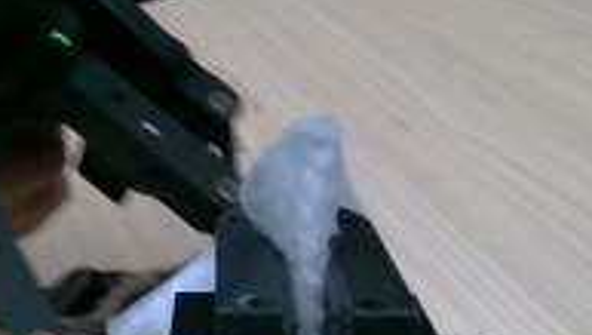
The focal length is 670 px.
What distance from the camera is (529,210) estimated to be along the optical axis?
0.309 meters

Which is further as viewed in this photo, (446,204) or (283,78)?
(283,78)

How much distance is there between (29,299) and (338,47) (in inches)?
12.95

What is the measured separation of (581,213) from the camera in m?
0.307

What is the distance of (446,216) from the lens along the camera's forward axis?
0.308m

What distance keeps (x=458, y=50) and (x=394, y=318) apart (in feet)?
1.200

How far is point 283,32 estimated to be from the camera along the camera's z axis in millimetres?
449

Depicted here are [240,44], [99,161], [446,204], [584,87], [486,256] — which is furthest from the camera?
[240,44]

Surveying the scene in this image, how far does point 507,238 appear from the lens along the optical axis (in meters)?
0.296

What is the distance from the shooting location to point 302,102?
0.383 metres

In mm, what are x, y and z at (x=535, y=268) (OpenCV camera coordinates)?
(96, 42, 282)

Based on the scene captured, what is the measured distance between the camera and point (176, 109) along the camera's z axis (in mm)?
163

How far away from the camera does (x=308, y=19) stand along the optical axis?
460mm

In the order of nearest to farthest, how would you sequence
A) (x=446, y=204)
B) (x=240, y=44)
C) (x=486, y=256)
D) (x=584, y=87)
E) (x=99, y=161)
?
(x=99, y=161) < (x=486, y=256) < (x=446, y=204) < (x=584, y=87) < (x=240, y=44)

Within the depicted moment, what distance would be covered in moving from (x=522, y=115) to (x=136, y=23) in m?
0.260

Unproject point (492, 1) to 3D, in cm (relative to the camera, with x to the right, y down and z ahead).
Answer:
(12.8, -10.9, 46.6)

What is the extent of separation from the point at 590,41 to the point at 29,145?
0.354 m

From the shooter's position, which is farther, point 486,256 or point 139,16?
point 486,256

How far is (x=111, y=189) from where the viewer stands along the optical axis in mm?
183

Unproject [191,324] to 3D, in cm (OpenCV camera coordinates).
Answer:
(-1.3, 2.0, 8.3)

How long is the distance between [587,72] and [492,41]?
5.8cm

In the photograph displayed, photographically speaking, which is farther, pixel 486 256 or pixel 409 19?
pixel 409 19

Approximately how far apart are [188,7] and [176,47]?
339mm
